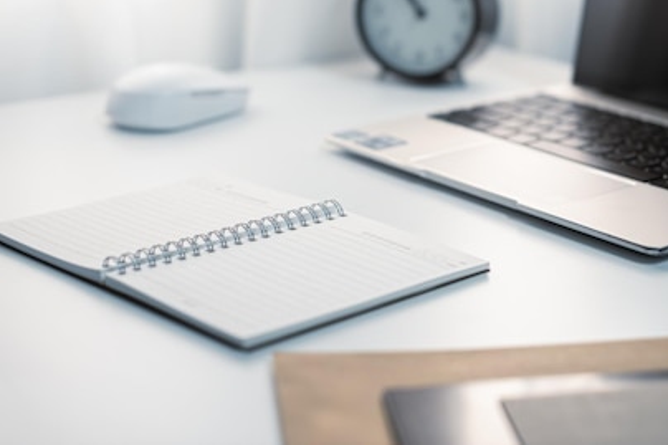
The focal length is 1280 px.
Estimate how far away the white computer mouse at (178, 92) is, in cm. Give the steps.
Opposite edges: (108, 96), (249, 96)
Physical span ≈ 13.4 cm
Span in the image = 249 − 108 = 141 px
Distance = focal length × physical span ÷ span in the image = 1280 × 13.4 ÷ 141 = 121.6 cm
